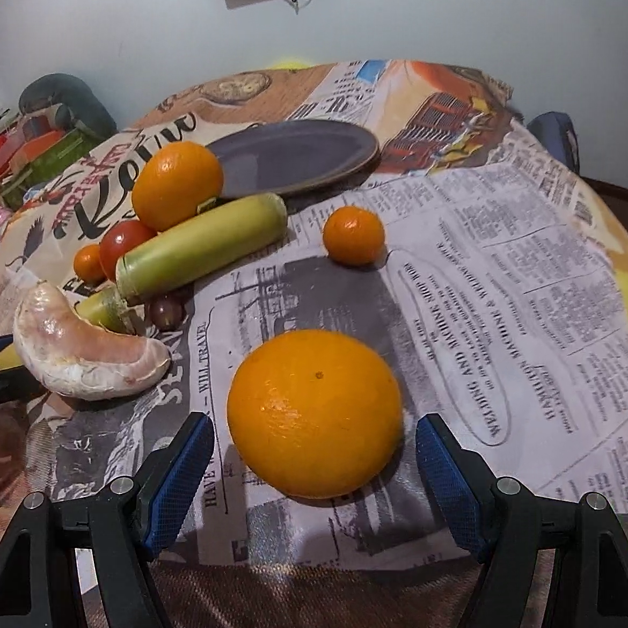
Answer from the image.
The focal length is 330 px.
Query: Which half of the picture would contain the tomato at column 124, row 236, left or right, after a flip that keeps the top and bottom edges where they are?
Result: right
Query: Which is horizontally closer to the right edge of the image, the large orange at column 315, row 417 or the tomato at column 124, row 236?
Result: the large orange
